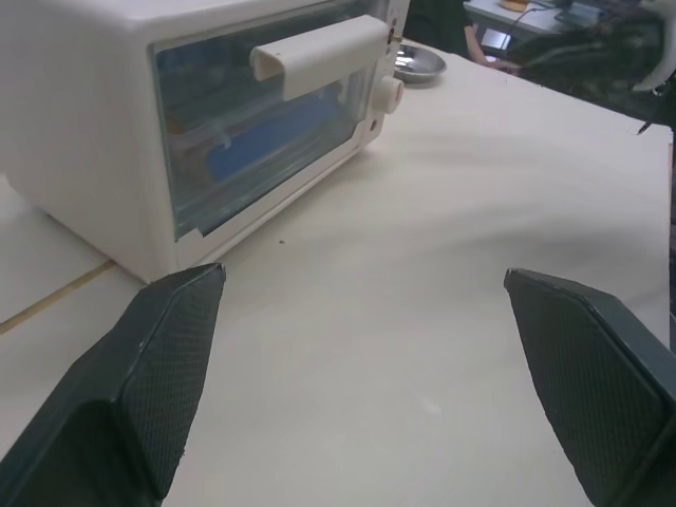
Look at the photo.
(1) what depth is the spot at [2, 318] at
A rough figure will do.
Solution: 26 centimeters
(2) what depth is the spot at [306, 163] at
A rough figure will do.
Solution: 35 centimeters
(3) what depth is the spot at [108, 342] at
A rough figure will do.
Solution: 6 centimeters
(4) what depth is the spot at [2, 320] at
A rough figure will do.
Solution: 26 centimeters
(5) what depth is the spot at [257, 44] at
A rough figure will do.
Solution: 23 centimeters
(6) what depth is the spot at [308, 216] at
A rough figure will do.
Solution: 37 centimeters
